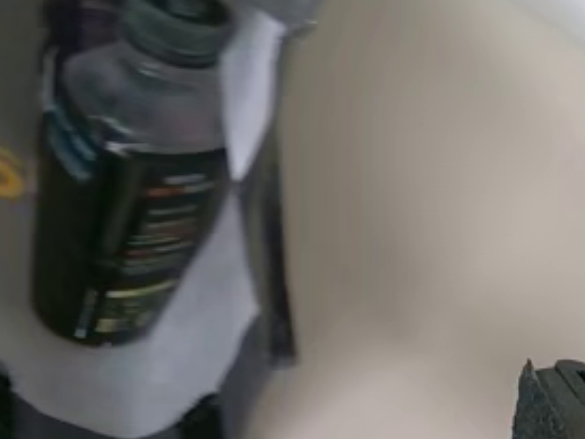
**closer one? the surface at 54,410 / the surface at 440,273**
surface at 54,410

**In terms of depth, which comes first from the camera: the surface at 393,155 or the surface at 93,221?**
surface at 93,221

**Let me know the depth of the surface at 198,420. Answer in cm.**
36.1

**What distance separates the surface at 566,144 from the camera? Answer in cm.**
45.8

